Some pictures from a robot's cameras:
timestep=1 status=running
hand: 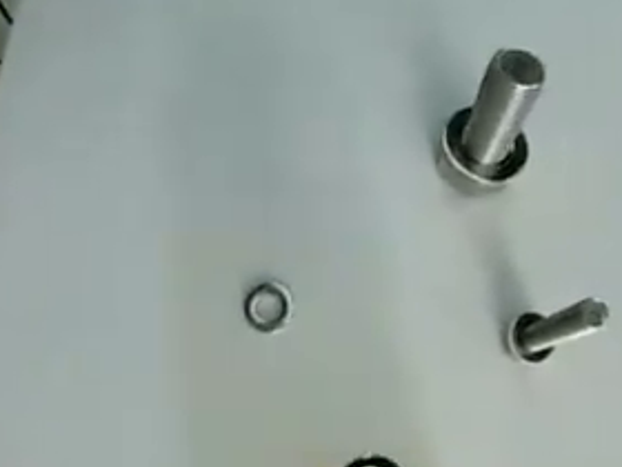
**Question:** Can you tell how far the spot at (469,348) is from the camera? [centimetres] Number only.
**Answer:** 16.4

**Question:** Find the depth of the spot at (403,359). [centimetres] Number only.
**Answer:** 16.5

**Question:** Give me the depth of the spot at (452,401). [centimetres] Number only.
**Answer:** 15.8

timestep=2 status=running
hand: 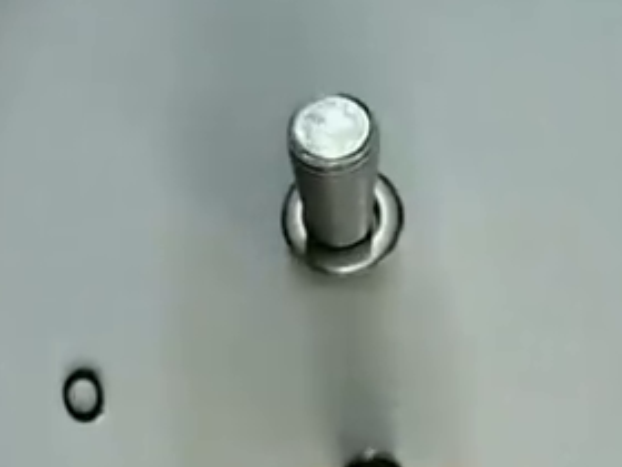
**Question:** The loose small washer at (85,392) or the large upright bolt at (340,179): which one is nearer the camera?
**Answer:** large upright bolt

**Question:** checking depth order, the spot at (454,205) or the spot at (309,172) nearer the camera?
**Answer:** spot at (309,172)

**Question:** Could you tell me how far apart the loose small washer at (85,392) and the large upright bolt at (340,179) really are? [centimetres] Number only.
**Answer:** 11.7

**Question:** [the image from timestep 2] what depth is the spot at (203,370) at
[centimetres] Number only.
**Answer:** 14.4

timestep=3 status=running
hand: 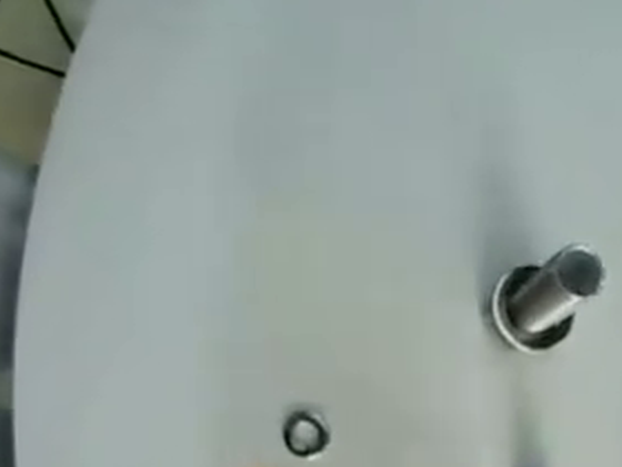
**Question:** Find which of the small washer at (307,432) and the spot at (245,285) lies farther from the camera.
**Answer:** spot at (245,285)

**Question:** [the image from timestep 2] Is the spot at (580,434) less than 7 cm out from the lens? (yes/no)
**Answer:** No

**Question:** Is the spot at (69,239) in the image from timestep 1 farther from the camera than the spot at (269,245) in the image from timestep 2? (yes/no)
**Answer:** Yes

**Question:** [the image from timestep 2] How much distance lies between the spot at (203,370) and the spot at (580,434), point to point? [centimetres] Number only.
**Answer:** 12.6

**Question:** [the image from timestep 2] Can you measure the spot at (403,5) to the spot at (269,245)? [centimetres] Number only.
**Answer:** 12.3

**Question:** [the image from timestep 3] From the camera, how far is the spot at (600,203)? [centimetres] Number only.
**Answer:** 20.0

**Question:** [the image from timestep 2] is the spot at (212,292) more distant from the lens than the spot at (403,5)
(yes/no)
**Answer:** No

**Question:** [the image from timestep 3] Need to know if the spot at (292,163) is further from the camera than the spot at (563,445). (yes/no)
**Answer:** Yes

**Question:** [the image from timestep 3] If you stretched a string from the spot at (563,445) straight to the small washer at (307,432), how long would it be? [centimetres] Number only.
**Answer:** 10.8

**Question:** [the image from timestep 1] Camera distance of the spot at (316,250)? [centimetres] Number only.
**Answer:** 18.4

